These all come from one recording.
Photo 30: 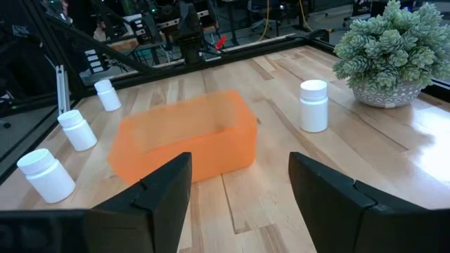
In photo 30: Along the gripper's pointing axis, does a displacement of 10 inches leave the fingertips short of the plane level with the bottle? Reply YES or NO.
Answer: NO
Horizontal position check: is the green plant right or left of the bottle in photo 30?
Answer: Right
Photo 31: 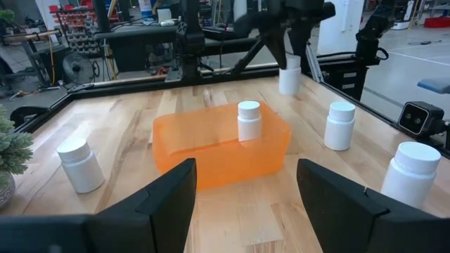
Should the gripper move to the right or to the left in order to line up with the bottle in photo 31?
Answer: Right
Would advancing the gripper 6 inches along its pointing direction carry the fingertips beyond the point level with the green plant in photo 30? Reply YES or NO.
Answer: NO
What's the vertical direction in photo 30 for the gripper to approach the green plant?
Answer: Up
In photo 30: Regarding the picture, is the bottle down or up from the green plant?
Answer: Down
